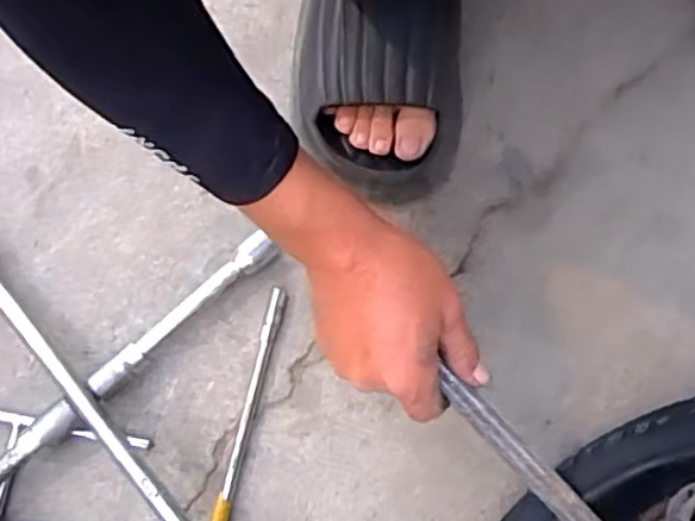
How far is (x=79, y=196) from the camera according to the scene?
580 mm

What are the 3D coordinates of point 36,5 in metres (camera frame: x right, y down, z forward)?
(-0.131, -0.107, 0.313)

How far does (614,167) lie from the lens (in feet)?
1.870

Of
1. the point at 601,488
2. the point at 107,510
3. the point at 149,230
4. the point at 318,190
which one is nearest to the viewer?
the point at 318,190

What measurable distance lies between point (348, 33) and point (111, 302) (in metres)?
0.264

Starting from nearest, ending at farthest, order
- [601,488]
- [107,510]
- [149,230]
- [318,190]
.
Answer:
[318,190] < [601,488] < [107,510] < [149,230]

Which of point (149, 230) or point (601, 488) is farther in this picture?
point (149, 230)

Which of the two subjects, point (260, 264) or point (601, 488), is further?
point (260, 264)

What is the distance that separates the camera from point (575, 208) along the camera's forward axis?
566mm

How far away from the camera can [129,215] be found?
57.4 cm

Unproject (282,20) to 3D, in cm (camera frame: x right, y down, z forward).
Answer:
(-5.3, -19.5, 61.0)

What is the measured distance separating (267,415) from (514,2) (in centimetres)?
37.9

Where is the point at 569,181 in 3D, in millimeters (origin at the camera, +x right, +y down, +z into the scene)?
(169, -60, 572)

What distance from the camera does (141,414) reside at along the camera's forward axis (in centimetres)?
53.8

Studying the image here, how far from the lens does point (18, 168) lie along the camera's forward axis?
582 mm

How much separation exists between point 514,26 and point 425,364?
0.323 meters

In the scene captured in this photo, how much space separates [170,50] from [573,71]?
0.361 metres

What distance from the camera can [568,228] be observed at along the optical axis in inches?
22.12

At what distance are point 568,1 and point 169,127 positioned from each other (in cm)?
39.2

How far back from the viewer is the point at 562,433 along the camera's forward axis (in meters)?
0.535

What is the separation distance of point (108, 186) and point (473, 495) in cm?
35.9

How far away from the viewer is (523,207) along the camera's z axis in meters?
0.570

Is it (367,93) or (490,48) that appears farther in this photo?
(490,48)
